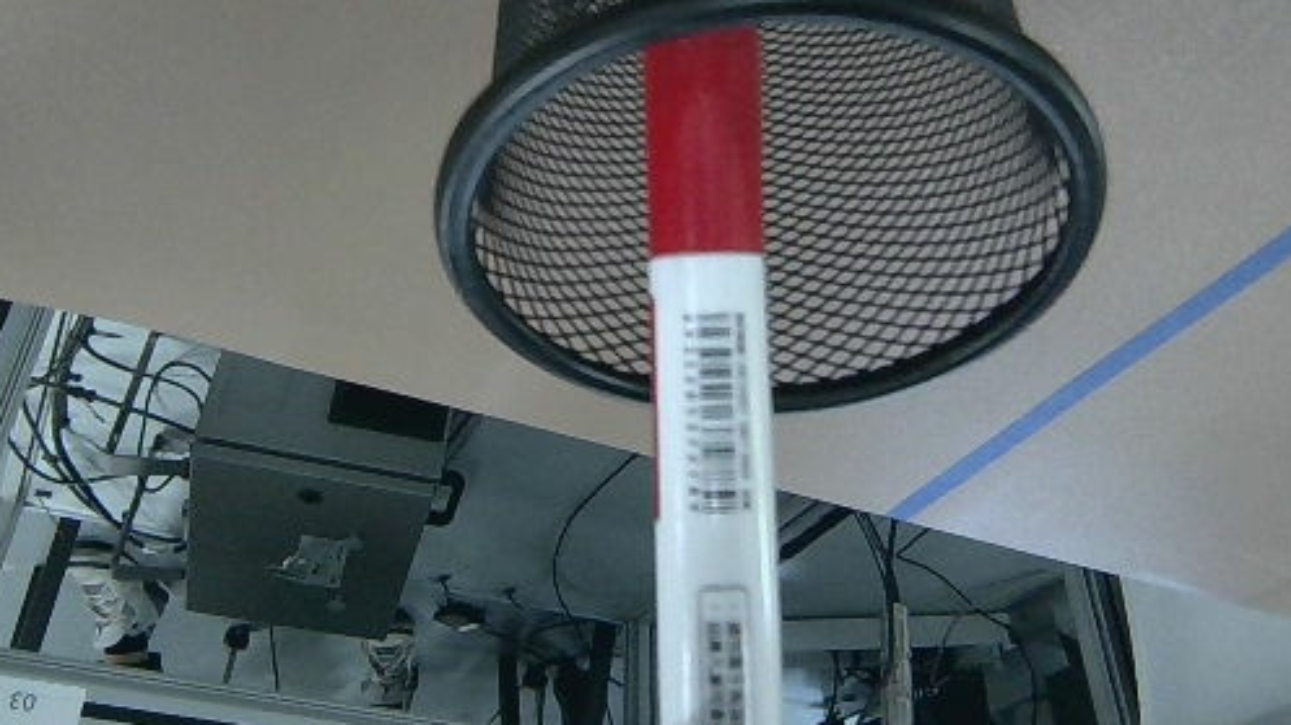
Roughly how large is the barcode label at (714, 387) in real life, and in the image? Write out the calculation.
True span ≈ 2.3 cm
Endpoints: (712, 315), (720, 513)
Span in pixels = √((720 − 712)² + (513 − 315)²) = 198 px
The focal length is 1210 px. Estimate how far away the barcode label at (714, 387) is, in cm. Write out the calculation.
Distance from the camera = focal length × true span / span in pixels = 1210 × 2.3 / 198 = 14.1 cm
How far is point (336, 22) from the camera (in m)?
0.273
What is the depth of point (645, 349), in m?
0.226
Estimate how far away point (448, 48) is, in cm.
27.9
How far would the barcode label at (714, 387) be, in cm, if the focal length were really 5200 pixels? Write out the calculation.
Distance from the camera = focal length × true span / span in pixels = 5200 × 2.3 / 198 = 60.4 cm
